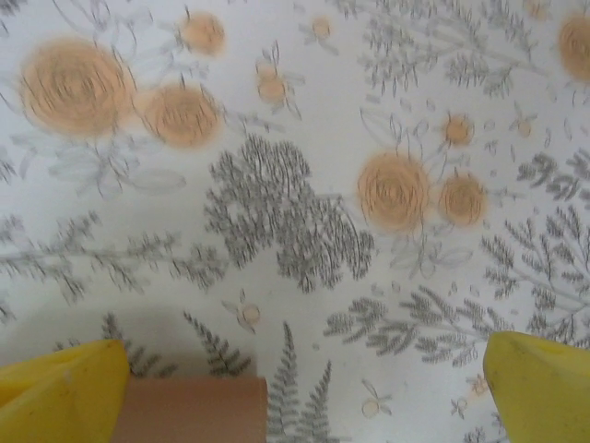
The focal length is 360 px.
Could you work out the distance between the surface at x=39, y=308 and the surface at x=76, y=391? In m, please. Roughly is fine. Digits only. 0.08
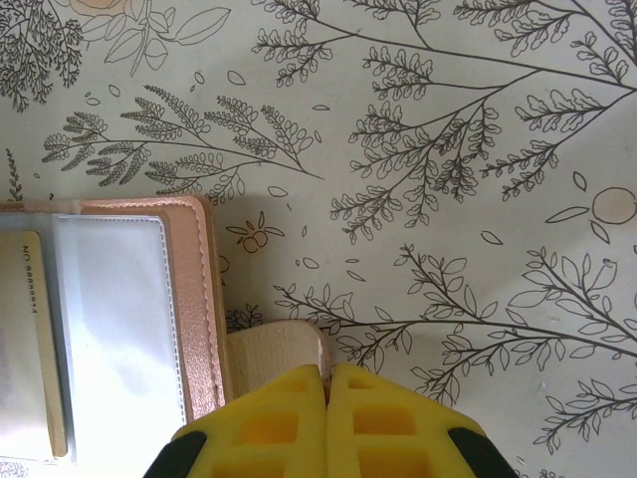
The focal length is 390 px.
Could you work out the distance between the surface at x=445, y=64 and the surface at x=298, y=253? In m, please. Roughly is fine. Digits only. 0.07
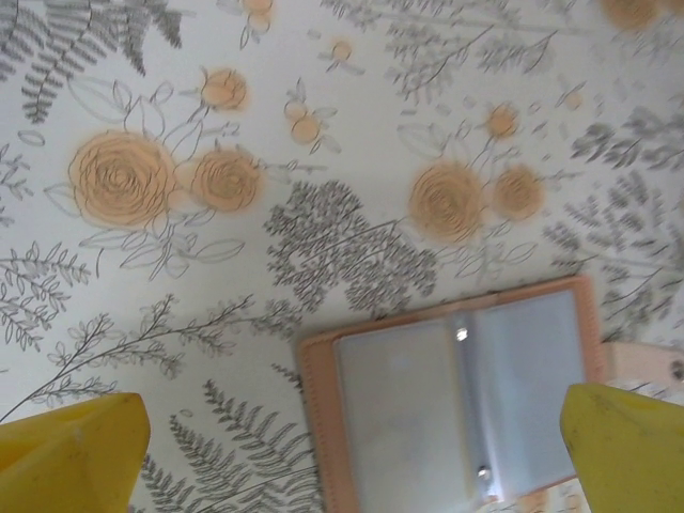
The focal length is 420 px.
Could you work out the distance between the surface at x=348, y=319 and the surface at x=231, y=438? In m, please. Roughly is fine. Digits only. 0.07
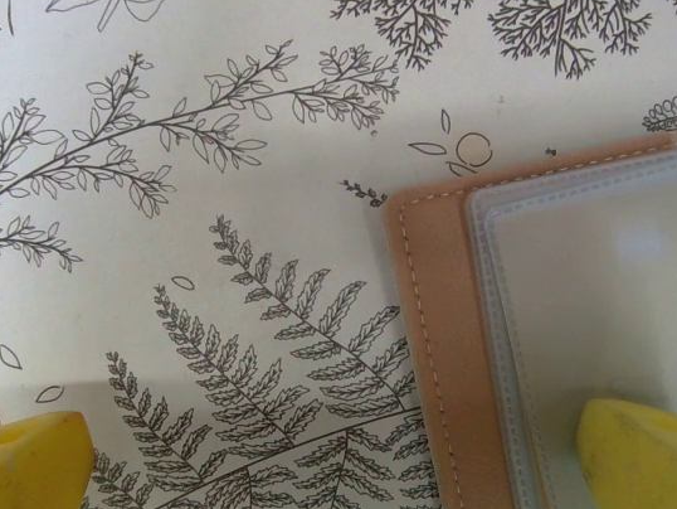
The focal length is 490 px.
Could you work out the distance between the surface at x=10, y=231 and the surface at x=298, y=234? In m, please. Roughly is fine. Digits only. 0.06
